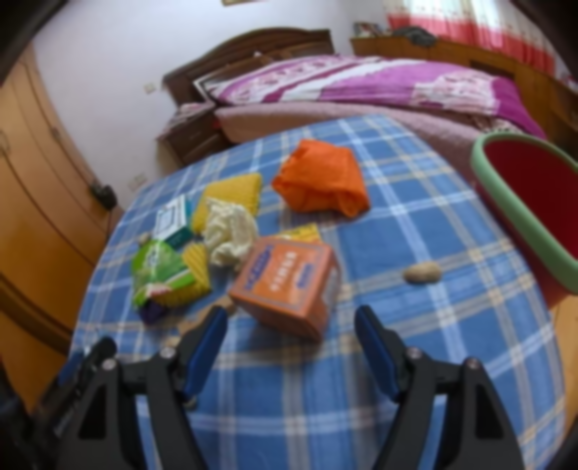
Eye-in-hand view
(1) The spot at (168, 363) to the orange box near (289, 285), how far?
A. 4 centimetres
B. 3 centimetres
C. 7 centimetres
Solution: C.
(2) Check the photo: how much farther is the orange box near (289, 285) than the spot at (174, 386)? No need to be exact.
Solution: 5 centimetres
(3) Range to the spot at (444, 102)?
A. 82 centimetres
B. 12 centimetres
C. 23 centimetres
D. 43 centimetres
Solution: D.
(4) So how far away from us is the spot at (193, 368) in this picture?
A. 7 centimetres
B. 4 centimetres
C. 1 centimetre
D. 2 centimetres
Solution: A.
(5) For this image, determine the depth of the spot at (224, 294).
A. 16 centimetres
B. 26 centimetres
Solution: A.
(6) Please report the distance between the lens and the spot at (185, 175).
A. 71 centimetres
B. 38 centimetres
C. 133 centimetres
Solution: B.
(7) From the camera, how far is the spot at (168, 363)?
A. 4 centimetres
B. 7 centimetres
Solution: B.
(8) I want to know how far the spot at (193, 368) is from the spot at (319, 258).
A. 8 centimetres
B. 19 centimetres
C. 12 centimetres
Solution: A.
